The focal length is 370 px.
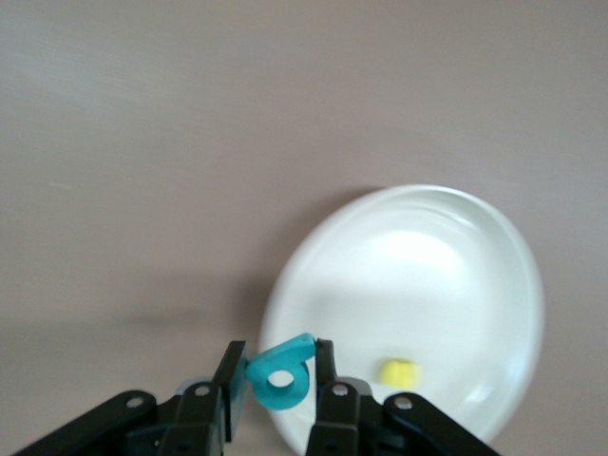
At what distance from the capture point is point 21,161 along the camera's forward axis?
188mm

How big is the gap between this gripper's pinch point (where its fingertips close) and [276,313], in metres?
0.047

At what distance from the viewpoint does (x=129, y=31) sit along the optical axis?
19.6cm

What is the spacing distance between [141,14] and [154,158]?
7.7 cm

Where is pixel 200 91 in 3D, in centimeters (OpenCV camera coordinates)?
(-6.0, -7.9, 20.9)

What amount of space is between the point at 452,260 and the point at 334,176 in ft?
0.345

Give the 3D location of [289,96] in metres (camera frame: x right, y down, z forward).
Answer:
(-0.010, -0.081, 0.223)

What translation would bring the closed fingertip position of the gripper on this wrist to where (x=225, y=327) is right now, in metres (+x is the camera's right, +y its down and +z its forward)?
(-0.039, 0.000, 0.061)

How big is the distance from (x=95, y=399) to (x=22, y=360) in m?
0.044

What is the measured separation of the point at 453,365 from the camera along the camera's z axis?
269mm

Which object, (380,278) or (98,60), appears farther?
(380,278)

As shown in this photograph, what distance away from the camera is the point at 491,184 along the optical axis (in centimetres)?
26.9

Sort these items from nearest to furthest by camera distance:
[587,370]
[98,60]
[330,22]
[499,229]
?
1. [98,60]
2. [330,22]
3. [499,229]
4. [587,370]

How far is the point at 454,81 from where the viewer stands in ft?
0.829

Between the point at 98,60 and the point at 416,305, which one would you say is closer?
the point at 98,60

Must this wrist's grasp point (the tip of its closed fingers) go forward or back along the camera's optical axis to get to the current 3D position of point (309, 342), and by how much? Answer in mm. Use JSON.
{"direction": "back", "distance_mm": 19}

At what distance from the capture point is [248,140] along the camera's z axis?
21.8 cm

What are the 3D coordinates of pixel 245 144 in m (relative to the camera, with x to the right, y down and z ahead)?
(-0.036, -0.050, 0.218)

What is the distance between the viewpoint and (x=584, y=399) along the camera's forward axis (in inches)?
12.31

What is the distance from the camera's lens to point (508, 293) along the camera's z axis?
0.266 meters

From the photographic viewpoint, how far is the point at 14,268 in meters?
0.191

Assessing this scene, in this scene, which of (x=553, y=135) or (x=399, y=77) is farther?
(x=553, y=135)

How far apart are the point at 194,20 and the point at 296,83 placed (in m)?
0.066

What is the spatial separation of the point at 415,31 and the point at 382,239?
139 millimetres

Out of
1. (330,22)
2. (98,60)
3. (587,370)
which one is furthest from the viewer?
(587,370)

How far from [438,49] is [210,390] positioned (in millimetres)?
248

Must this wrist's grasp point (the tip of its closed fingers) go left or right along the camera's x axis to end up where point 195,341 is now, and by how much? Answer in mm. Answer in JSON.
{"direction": "left", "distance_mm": 56}
